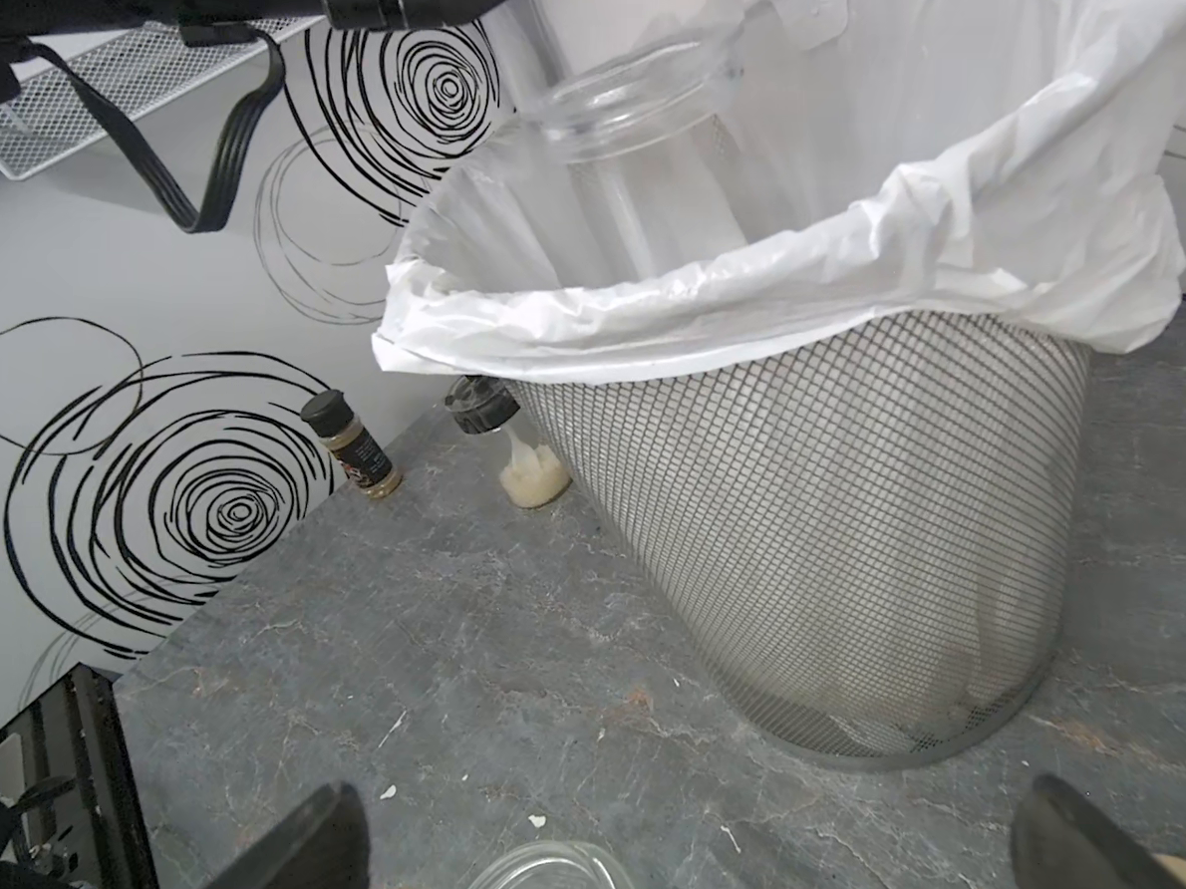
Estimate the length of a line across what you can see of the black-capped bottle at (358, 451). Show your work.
True size ≈ 11.3 cm
Edges: (314, 396), (390, 492)
Size in the image = sqrt((390 - 314)^2 + (492 - 396)^2) = 122 px
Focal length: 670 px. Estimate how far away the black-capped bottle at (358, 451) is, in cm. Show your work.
Depth = focal length * true size / size in the image = 670 * 11.3 / 122 = 62.1 cm
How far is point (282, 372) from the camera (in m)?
0.728
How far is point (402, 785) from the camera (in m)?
0.430
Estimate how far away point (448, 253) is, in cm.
25.0
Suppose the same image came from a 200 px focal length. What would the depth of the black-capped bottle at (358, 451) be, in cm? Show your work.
Depth = focal length * true size / size in the image = 200 * 11.3 / 122 = 18.5 cm
